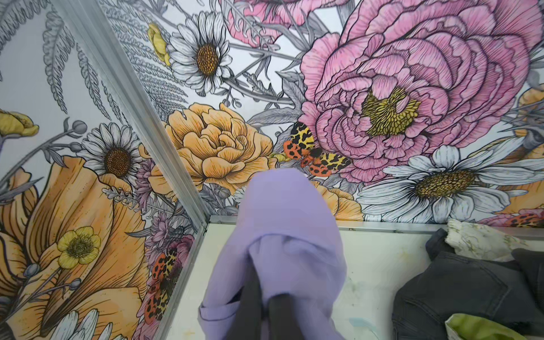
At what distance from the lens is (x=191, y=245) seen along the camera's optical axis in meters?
0.599

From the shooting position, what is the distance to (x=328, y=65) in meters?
0.316

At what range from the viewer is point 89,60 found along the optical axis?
32.0 centimetres

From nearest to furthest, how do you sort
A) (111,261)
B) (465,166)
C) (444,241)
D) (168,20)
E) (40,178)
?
(40,178), (168,20), (111,261), (465,166), (444,241)

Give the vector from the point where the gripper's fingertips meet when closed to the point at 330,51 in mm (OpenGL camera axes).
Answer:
(104, 218, -209)

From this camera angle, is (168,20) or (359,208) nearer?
(168,20)

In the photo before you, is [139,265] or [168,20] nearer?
[168,20]

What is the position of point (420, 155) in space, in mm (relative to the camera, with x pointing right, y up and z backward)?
(316, 17, -388)

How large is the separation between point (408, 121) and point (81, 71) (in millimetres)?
569

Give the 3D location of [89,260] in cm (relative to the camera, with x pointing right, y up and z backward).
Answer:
(-29.3, -15.0, -31.8)

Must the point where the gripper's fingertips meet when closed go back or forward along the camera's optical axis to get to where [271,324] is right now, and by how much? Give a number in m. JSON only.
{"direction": "back", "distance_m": 0.033}

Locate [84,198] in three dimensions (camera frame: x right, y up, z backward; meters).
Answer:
(-0.296, -0.053, -0.312)

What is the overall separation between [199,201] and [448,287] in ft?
1.927

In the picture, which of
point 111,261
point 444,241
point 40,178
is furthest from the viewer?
point 444,241

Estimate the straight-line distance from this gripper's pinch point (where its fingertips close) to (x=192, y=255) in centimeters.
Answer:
53.6

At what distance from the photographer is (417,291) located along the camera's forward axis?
0.345 m

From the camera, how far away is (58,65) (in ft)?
0.920

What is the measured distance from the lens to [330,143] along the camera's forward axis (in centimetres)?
40.6

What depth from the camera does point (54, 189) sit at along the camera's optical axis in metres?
0.275

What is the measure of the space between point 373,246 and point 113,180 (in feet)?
1.936

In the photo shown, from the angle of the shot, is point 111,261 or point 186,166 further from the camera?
point 186,166

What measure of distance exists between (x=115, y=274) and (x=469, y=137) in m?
0.702

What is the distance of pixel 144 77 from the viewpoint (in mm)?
376

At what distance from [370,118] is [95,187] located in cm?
50.6

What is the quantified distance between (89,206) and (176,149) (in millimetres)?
206

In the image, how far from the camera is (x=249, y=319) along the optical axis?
0.198ft

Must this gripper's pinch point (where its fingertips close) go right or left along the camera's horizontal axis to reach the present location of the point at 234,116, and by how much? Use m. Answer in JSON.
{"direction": "left", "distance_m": 0.065}
